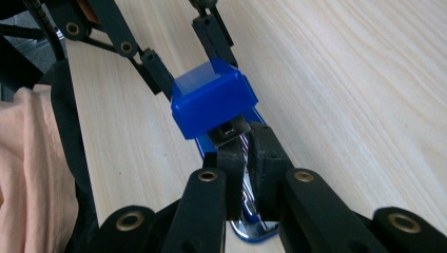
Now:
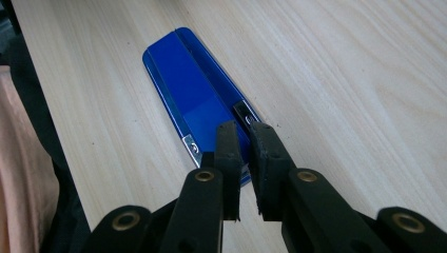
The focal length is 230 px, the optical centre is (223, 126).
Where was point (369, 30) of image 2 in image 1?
[413, 84]
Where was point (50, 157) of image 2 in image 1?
[73, 179]
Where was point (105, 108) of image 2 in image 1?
[136, 137]
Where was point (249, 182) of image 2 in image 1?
[278, 234]
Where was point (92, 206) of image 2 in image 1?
hidden
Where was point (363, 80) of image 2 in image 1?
[406, 136]
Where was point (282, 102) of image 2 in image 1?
[317, 151]
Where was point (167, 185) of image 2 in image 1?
hidden
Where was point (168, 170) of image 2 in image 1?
hidden
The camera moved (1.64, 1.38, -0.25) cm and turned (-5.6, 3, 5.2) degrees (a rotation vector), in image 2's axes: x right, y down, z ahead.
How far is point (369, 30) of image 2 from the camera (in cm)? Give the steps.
Match in image 1: (413, 84)
Lens distortion: small
Without the rotation = (413, 84) rotated by (5.6, -3, -5.2) degrees = (393, 46)
Disparity in x = 393 - 369 = 24 px
Pixels from centre = 393 - 223 = 170 px
Depth = (focal length · move right - pixels from centre · move ahead) / disparity = (230 · 1.64 - 170 · (-0.25)) / 24 = (377.2 - (-42.5)) / 24 = 419.7 / 24 = 17.5 cm
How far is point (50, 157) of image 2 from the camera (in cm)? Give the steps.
Match in image 1: (73, 179)
Lens distortion: small
Without the rotation = (73, 179) rotated by (5.6, -3, -5.2) degrees = (63, 171)
Disparity in y = 171 - 157 = 14 px
Pixels from centre = 171 - 126 = 45 px
Depth = (focal length · move down - pixels from centre · move ahead) / disparity = (230 · 1.38 - 45 · (-0.25)) / 14 = (317.4 - (-11.25)) / 14 = 328.65 / 14 = 23.5 cm
